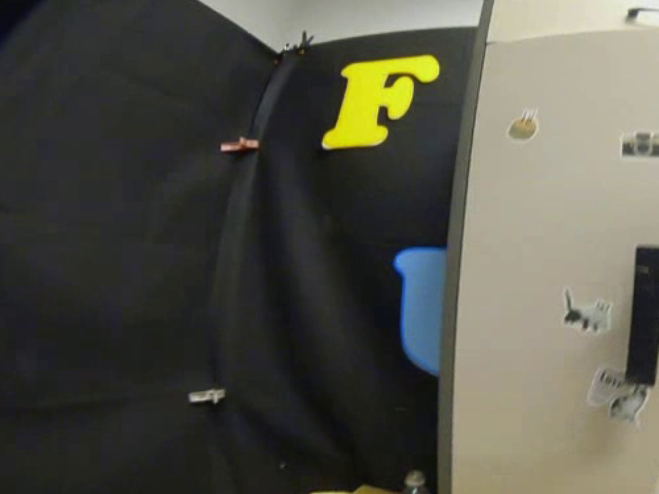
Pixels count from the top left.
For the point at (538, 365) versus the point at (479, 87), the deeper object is the point at (479, 87).
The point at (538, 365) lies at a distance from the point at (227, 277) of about 878 mm.
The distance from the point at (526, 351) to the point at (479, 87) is 375 mm.
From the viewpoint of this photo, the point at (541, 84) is 418 mm away.
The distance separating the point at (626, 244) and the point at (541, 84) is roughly 244 mm.
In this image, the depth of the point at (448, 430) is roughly 431 mm.
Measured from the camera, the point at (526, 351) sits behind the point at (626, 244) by 63 mm.
